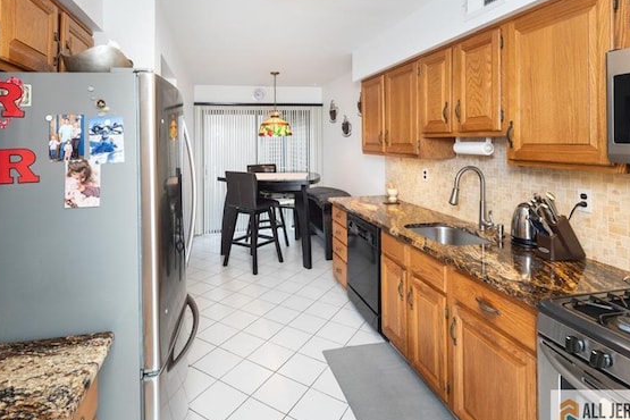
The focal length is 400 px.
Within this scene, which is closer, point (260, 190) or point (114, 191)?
point (114, 191)

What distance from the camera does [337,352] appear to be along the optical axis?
2.84 m

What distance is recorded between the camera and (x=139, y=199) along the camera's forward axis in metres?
1.42

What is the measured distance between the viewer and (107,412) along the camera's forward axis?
1.44 metres

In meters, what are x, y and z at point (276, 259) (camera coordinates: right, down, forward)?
(-0.49, 0.64, 5.23)

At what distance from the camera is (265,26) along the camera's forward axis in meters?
3.42

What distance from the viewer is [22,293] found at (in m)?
1.38

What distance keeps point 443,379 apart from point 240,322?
6.03 ft

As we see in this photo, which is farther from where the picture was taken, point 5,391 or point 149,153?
point 149,153

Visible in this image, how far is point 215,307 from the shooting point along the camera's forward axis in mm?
3709

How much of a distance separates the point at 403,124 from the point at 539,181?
1.29 m

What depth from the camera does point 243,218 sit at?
24.0 feet

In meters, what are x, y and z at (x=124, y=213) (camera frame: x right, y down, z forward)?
(-0.66, 0.01, 1.42)

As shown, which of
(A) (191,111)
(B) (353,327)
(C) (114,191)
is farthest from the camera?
(A) (191,111)

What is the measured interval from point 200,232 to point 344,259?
3.70 meters

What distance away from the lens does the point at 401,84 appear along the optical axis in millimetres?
3210

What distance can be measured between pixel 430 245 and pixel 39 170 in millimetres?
1767

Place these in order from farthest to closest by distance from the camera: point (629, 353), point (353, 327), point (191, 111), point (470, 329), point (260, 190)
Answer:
point (191, 111) > point (260, 190) > point (353, 327) > point (470, 329) > point (629, 353)

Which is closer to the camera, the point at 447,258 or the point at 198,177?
the point at 447,258

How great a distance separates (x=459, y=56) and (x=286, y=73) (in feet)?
12.0

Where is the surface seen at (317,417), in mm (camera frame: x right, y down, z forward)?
(15, 1100, 2165)

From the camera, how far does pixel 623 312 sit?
48.5 inches

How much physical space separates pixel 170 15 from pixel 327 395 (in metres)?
2.91
